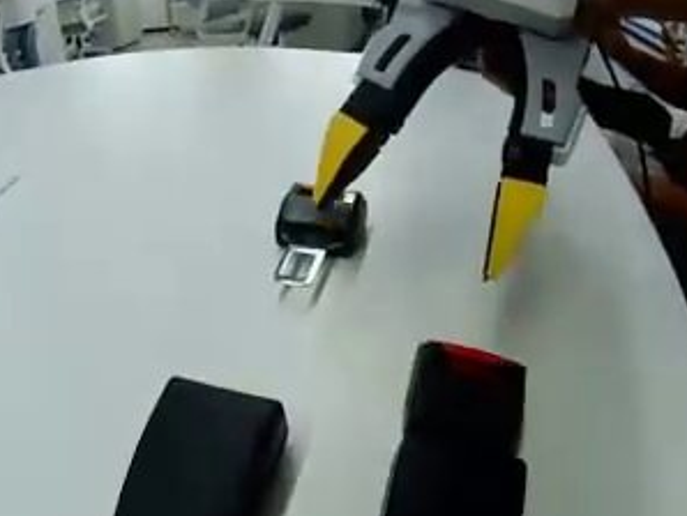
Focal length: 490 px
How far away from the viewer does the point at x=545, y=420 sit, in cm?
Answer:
21.4 cm
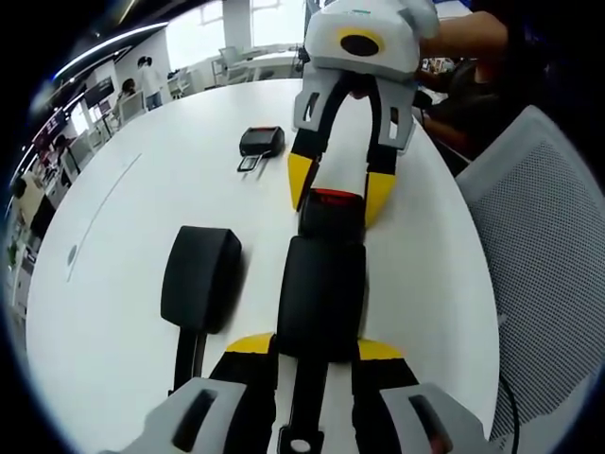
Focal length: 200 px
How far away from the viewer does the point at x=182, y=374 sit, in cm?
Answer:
9.6 cm
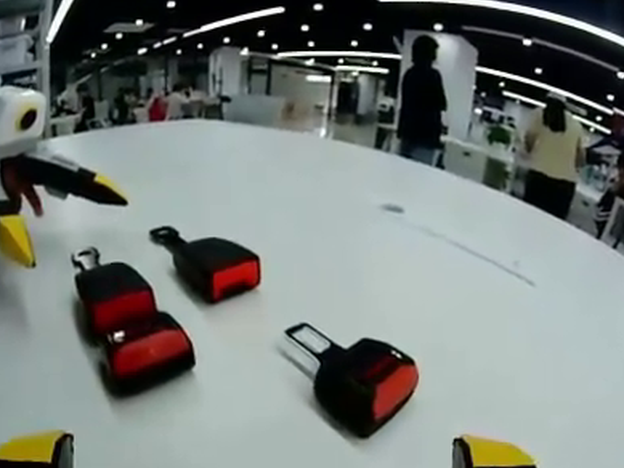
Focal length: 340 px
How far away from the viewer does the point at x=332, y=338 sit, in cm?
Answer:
24.0 cm
